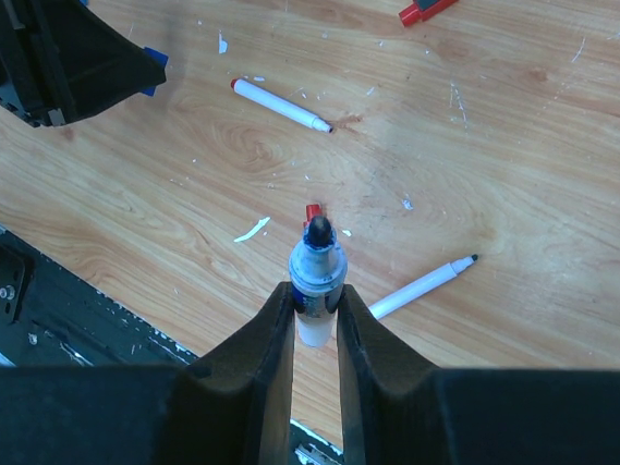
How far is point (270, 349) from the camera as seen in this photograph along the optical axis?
8.9 cm

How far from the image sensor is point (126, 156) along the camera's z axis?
1.157 feet

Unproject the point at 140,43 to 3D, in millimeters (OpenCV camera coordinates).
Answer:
(-136, -152, 343)

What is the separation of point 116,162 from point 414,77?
251 mm

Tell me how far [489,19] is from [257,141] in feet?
0.535

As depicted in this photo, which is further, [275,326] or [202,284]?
[202,284]

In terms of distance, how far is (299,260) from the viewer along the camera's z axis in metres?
0.111

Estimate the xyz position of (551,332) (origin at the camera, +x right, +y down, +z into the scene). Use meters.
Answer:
(0.134, 0.055, 0.229)

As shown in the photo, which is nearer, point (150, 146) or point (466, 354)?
point (466, 354)

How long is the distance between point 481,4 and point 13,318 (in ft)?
1.545

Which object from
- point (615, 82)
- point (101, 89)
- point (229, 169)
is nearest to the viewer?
point (615, 82)

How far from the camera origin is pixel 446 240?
0.251 metres

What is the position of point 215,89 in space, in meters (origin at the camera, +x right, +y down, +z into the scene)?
(-0.070, -0.105, 0.315)

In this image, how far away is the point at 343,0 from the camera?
0.272m

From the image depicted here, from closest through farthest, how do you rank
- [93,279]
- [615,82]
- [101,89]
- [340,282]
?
[340,282] → [615,82] → [101,89] → [93,279]

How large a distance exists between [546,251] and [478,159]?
6.3 cm

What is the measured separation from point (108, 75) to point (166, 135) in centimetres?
7.5

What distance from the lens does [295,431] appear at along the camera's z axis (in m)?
0.297

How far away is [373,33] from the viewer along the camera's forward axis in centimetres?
26.5

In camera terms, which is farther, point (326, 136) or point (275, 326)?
point (326, 136)

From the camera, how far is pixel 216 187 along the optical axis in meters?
0.317

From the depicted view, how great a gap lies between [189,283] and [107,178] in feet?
0.396

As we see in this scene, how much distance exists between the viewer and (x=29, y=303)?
0.408 meters
